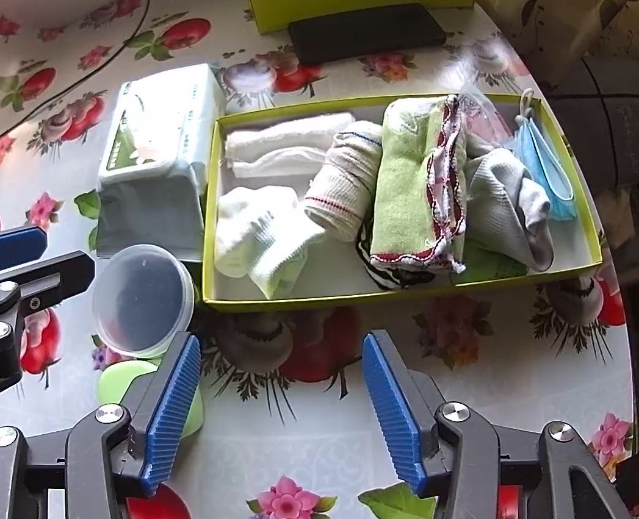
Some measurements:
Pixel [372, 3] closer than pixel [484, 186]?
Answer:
no
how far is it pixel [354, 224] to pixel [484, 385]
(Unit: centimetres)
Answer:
about 14.3cm
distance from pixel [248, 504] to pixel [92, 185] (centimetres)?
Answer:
about 31.2cm
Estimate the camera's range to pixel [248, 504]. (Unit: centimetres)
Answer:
about 21.3cm
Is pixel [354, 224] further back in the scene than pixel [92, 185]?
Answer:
no
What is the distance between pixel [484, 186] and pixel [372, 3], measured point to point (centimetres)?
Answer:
about 28.2cm
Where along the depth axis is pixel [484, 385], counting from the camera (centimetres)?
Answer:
about 23.0cm
